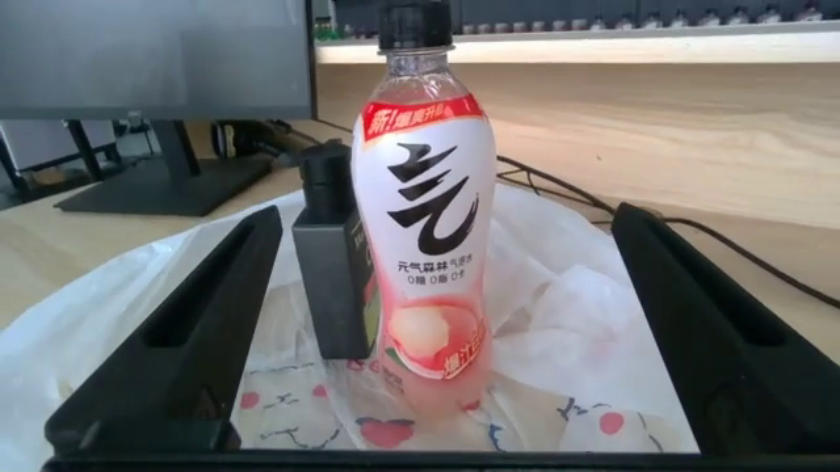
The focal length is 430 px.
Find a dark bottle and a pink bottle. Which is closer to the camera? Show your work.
Dark bottle: at (328, 231), depth: about 24.6 cm
Pink bottle: at (424, 143), depth: about 16.7 cm
Comparison: 16.7 < 24.6
Closer: pink bottle
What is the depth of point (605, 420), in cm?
20.2
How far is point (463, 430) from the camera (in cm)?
23.4
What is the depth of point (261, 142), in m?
0.702
